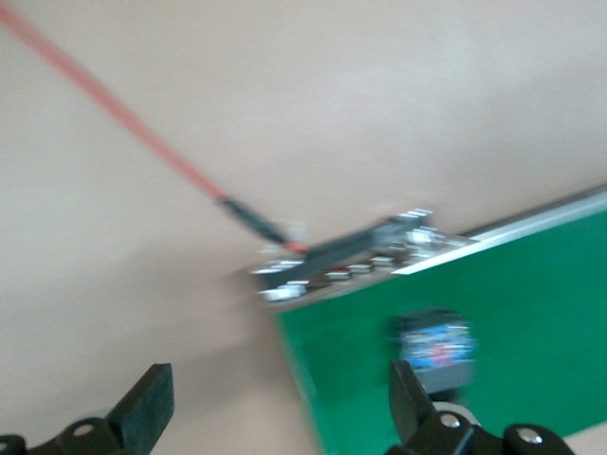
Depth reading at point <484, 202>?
29.5 cm.

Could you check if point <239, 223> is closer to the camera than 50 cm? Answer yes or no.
Yes.

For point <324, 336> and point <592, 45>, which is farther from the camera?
Point <592, 45>.

